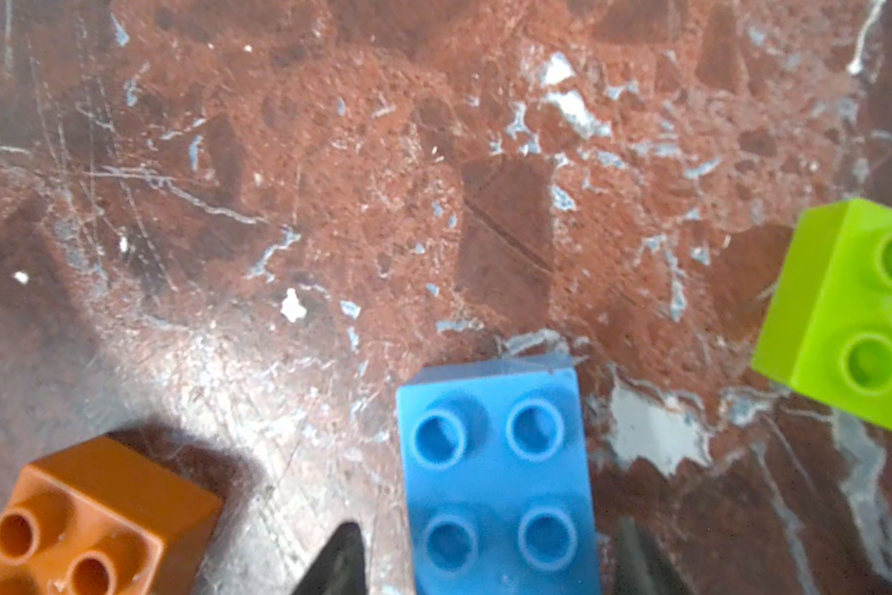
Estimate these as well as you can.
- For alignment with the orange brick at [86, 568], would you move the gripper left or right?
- Left for the orange brick at [86, 568].
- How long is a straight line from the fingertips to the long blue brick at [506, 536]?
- About 4mm.
